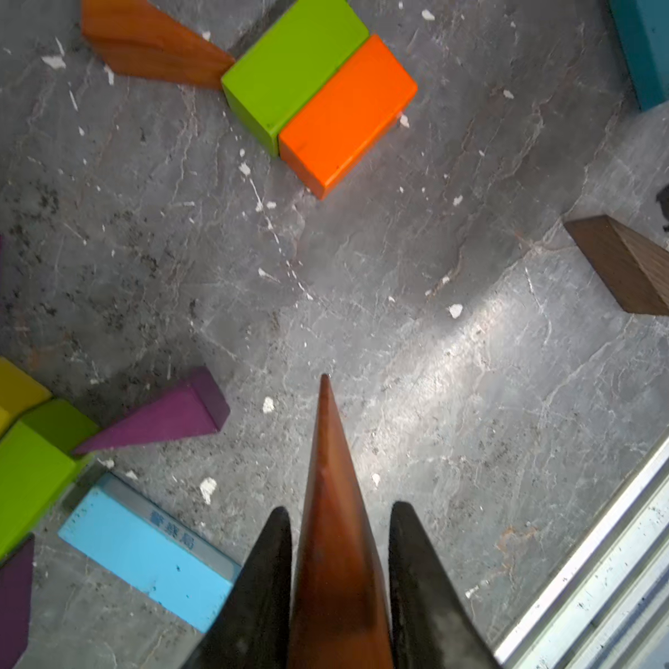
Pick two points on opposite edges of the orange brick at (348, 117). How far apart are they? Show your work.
Physical size ≈ 3.0 cm
Opposite edges: (320, 90), (374, 142)
Size in the image = √((374 - 320)² + (142 - 90)²) = 75 px
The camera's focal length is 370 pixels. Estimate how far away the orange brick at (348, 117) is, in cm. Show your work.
Distance = focal length · physical size / size in the image = 370 · 3.0 / 75 = 14.8 cm
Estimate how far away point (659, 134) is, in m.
0.211
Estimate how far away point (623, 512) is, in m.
0.230
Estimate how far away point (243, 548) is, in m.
0.201
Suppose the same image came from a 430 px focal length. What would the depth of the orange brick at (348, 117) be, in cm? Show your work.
Distance = focal length · physical size / size in the image = 430 · 3.0 / 75 = 17.2 cm
